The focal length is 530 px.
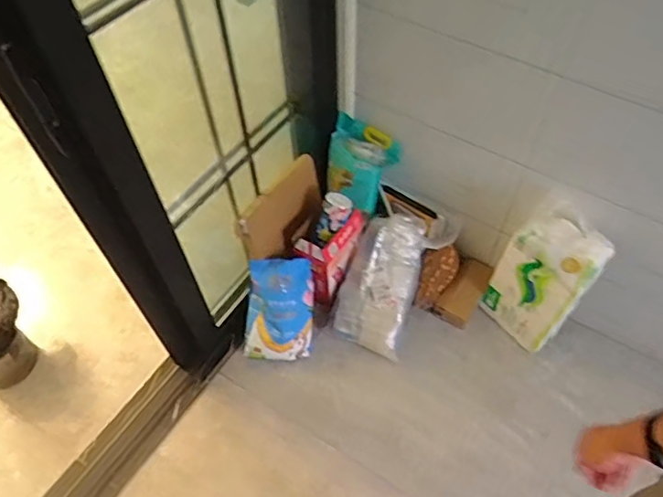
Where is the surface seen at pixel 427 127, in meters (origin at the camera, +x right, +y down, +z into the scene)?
(0.302, -0.380, 1.659)

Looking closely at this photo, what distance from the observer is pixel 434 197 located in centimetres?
182.6

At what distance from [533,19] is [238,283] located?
3.834 ft

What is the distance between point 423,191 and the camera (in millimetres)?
1826

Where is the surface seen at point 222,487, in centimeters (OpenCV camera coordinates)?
(-31.3, 69.3, 156.7)

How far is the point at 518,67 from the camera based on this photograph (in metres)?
1.304

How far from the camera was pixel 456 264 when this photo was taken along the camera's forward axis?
1.871 m

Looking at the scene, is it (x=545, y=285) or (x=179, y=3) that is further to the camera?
(x=545, y=285)

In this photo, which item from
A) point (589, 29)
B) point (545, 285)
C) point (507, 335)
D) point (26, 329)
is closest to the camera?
point (589, 29)

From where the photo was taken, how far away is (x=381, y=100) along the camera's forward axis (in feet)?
5.588

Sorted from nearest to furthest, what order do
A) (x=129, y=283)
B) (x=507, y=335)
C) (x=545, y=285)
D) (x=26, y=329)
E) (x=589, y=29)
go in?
(x=589, y=29), (x=129, y=283), (x=545, y=285), (x=507, y=335), (x=26, y=329)

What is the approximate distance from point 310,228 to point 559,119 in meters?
0.788

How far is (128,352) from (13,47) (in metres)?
1.213

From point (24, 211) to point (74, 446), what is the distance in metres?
1.211

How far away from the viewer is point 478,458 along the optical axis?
5.293 feet

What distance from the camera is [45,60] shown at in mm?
870

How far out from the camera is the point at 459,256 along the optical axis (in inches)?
73.32

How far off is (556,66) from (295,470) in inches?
51.87

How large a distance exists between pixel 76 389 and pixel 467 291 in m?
1.362

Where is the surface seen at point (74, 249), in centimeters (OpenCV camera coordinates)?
(-98.8, 0.5, 212.0)

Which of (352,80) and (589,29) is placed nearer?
(589,29)

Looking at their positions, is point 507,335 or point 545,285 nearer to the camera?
point 545,285

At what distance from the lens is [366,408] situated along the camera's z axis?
1701 millimetres
